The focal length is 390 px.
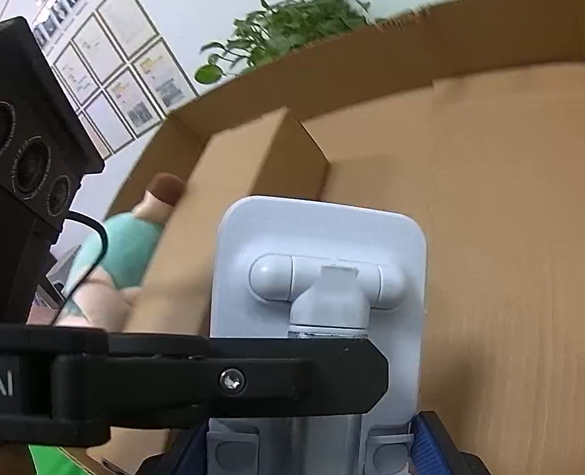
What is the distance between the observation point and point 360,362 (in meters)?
0.078

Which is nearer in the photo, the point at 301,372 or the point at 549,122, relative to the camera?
the point at 301,372

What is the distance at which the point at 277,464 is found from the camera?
0.305 feet

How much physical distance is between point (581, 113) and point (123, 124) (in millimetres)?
2104

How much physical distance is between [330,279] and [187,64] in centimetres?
164.8

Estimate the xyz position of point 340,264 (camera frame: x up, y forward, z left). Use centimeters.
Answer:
(-0.7, 9.6, -1.2)

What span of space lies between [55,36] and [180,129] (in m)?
2.027

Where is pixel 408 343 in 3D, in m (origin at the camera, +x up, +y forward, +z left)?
(-0.029, 0.103, -0.033)

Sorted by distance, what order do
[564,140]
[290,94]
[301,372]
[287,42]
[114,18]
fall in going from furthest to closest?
[114,18] → [287,42] → [290,94] → [564,140] → [301,372]

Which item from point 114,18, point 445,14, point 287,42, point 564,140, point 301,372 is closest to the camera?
point 301,372

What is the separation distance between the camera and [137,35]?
147.0 centimetres

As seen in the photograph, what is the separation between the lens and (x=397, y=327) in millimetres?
103

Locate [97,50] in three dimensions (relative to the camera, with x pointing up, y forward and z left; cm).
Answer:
(100.1, 161.2, 97.5)

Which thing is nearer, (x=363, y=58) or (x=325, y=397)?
(x=325, y=397)

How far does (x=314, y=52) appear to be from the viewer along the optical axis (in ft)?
0.944

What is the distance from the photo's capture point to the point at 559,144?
0.572 feet

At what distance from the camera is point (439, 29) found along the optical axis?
0.238 m

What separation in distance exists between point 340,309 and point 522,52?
259 mm

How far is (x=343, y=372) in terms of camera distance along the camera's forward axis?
0.076 m

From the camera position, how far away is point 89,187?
2.416 metres

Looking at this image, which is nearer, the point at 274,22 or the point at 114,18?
the point at 274,22

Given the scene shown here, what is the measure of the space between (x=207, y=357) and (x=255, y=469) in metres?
0.047

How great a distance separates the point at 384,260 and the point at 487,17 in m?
0.230
